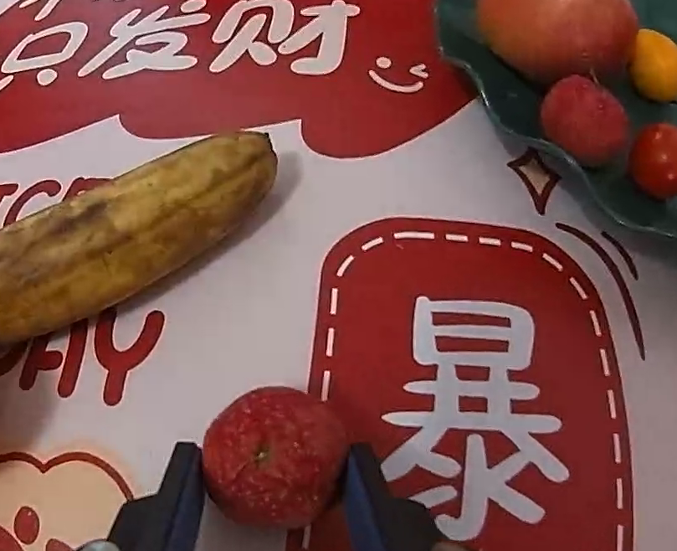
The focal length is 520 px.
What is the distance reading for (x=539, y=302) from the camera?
0.152 m

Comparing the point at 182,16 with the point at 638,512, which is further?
the point at 182,16

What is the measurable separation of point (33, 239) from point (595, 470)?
0.172 metres

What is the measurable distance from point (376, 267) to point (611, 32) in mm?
133

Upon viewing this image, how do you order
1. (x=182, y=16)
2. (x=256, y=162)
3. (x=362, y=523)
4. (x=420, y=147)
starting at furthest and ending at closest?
(x=182, y=16) > (x=420, y=147) > (x=256, y=162) > (x=362, y=523)

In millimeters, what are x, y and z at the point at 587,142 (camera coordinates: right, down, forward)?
(86, -46, 157)

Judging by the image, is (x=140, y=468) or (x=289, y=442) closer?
(x=289, y=442)

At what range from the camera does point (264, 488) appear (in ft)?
0.330

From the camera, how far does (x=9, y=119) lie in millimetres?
211

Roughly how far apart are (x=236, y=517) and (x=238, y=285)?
73 mm

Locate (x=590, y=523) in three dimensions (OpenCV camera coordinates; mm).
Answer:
(71, 65, 116)

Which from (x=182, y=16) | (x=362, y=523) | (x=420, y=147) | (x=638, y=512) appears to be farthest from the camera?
(x=182, y=16)

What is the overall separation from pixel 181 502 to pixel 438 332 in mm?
87

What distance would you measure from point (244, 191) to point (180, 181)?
20mm

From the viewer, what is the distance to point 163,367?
0.141 meters

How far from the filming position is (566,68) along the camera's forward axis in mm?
174

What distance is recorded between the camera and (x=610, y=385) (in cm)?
13.7

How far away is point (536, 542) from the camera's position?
114 millimetres

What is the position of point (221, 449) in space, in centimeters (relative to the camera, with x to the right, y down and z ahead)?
(-2.5, 3.8, 10.5)

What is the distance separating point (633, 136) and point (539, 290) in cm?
9.1

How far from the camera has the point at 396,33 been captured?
0.763 ft

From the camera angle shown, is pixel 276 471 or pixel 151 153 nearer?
pixel 276 471

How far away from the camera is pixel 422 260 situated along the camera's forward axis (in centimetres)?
16.0
